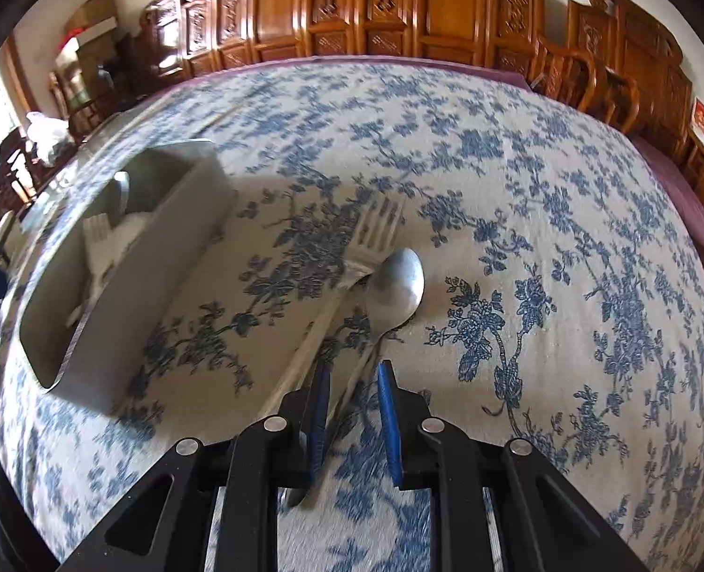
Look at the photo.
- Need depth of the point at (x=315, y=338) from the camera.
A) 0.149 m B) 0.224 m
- A) 0.149 m
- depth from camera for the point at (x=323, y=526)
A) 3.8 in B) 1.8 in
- A) 3.8 in
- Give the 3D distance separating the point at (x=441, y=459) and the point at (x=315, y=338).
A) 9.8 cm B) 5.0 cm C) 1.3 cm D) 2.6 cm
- A) 9.8 cm
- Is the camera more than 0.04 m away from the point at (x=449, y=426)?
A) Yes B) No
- A) Yes
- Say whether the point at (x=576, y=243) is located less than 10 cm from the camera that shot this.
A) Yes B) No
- B) No
